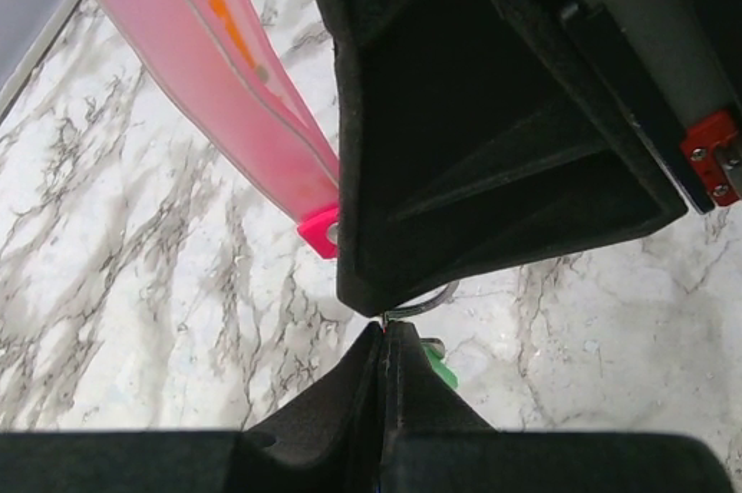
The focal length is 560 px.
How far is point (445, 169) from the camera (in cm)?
10.8
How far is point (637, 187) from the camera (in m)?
0.102
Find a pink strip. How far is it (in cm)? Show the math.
Position in the image: (194, 43)
Edges: (169, 97), (263, 31)
Span in the image = √((263 − 169)² + (97 − 31)²) = 115 px
Physical span ≈ 2.2 cm
Distance from the camera = focal length × physical span / span in the image = 560 × 2.2 / 115 = 10.7 cm
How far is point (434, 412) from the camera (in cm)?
8.6
